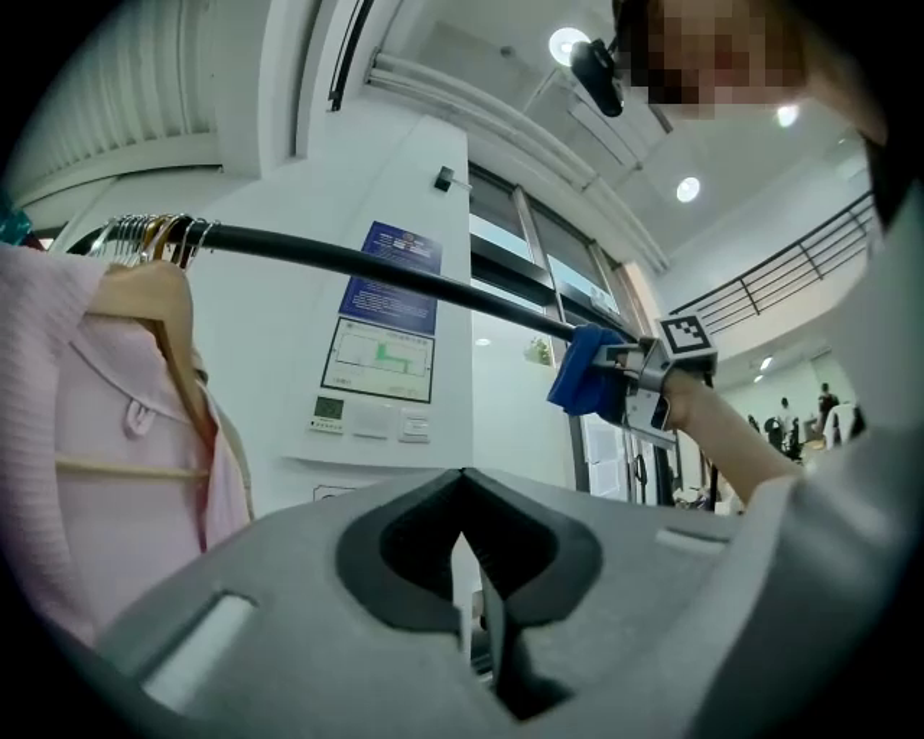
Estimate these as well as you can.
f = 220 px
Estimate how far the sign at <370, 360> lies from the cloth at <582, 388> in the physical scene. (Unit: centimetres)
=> 51.3 cm
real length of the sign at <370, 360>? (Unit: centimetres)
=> 28.8 cm
